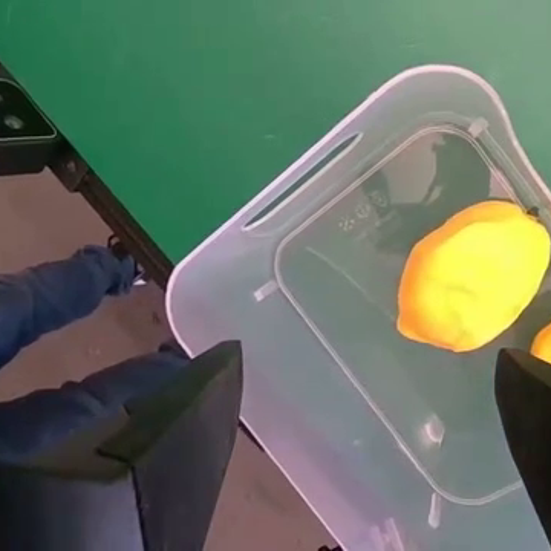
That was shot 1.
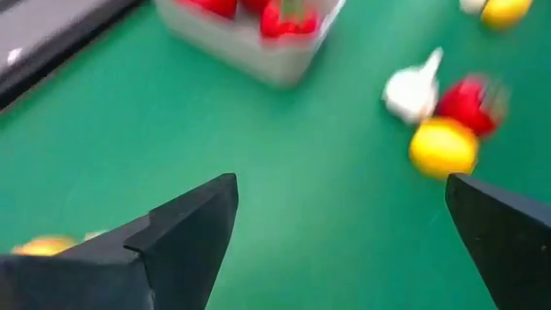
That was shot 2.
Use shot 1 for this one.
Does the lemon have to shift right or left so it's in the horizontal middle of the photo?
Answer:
left
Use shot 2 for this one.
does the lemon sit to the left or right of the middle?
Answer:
right
